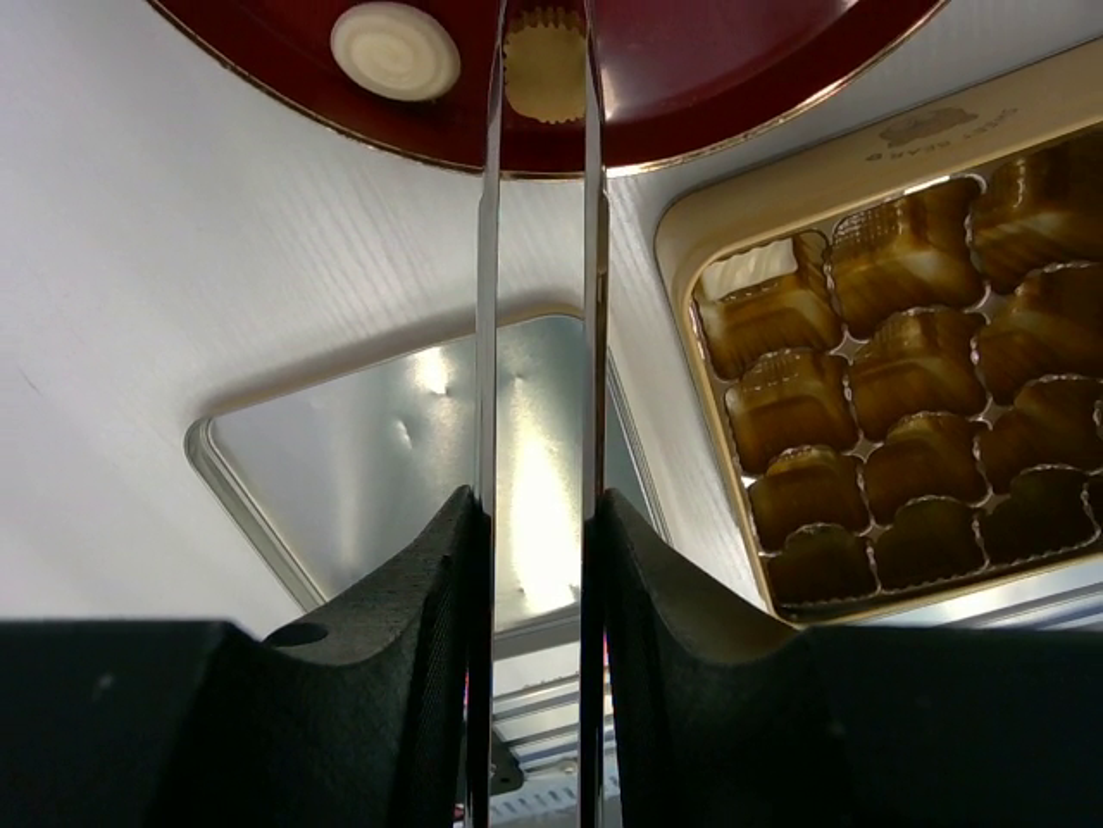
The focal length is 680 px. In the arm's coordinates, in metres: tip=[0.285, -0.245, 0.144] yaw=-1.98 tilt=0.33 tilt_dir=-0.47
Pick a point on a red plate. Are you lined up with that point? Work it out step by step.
Red plate: at (698, 73)
Spot straight below the gripper: (533, 290)
Offset right in the image: about 0.054 m
Offset up in the image: about 0.076 m
Image right, in the arm's axes = (cos(yaw), sin(yaw)) = (cos(-1.98), sin(-1.98)) = (-0.398, -0.917)
Image up, in the arm's axes = (-sin(yaw), cos(yaw)) = (0.917, -0.398)
Move = offset right * image right + offset up * image up = 0.054 * (-0.398, -0.917) + 0.076 * (0.917, -0.398) = (0.048, -0.080) m
Target = tip + move = (0.285, -0.245) + (0.048, -0.080) = (0.333, -0.325) m
Length of the move = sqrt(0.048^2 + (-0.080)^2) = 0.093 m
Lined up (within 0.02 m)? 0.093 >= 0.02, so no
